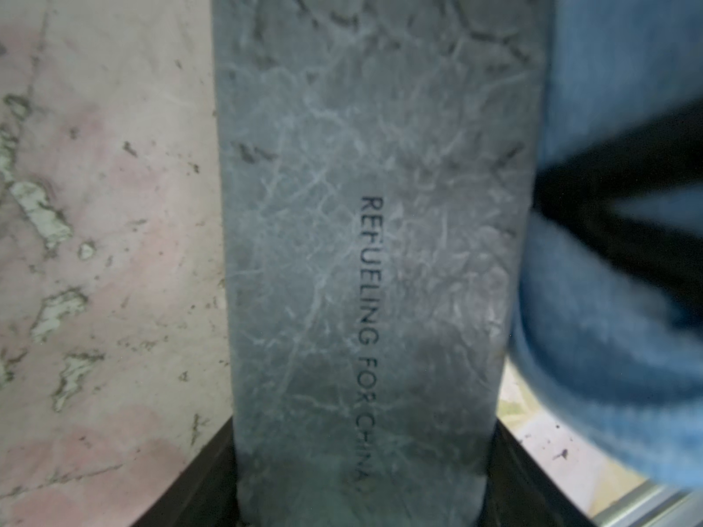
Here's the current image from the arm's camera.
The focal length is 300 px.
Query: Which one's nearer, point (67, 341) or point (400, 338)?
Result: point (400, 338)
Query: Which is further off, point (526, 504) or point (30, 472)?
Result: point (30, 472)
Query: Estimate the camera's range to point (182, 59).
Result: 75 mm
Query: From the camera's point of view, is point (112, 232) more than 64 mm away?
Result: yes
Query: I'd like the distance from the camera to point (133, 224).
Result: 81 mm
